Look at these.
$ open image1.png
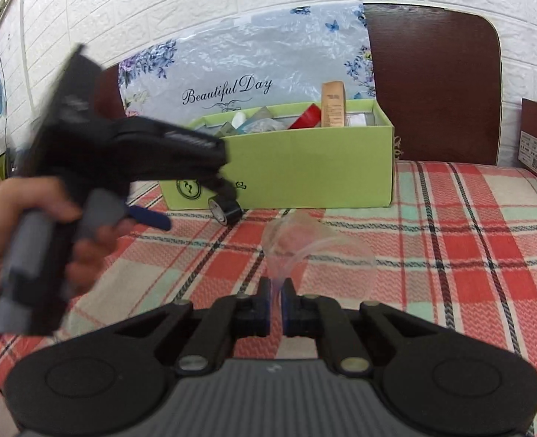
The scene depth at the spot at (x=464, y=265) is 182mm.
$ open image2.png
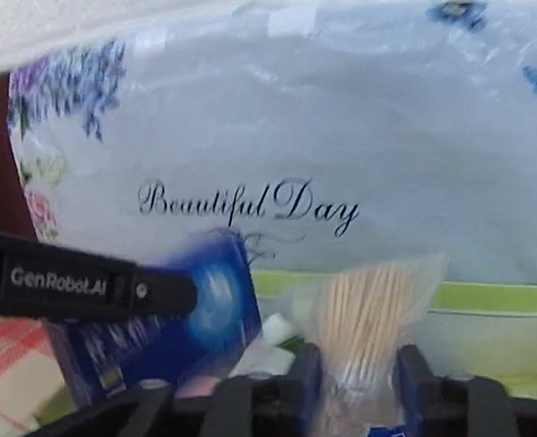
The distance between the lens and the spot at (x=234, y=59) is 289mm.
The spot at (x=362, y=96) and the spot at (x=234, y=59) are 83mm apart.
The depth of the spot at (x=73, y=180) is 394mm.
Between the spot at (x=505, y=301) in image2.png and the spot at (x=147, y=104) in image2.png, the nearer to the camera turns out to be the spot at (x=505, y=301) in image2.png.
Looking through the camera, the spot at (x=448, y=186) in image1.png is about 281mm away.
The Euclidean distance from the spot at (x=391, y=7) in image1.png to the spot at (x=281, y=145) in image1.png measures 277mm.
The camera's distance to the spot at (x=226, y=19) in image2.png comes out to 291mm.
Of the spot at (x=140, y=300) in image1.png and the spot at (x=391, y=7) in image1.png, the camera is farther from the spot at (x=391, y=7) in image1.png.
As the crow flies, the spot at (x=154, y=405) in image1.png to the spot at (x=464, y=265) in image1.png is 230mm.
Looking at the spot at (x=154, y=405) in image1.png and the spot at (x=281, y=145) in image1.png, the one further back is the spot at (x=281, y=145) in image1.png.
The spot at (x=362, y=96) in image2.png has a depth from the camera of 261mm.
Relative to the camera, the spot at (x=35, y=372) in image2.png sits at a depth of 392mm.
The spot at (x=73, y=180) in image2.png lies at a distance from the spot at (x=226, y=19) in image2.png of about 194mm.
